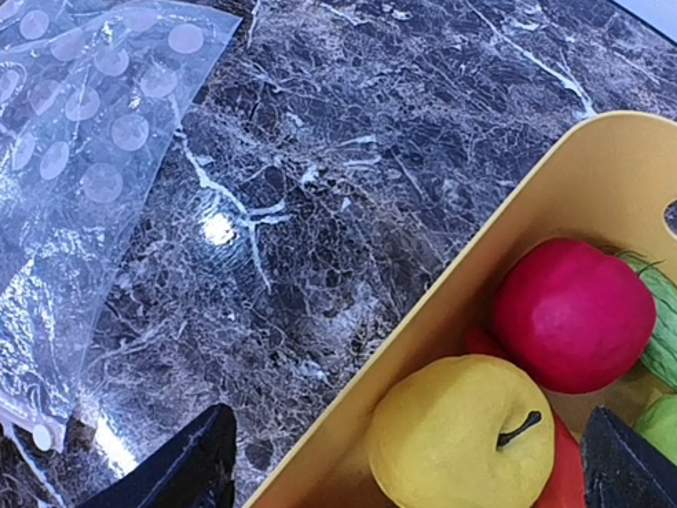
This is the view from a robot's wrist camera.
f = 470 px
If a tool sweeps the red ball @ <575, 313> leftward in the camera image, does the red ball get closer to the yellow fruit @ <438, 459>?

Yes

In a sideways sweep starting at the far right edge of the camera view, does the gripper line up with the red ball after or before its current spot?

Before

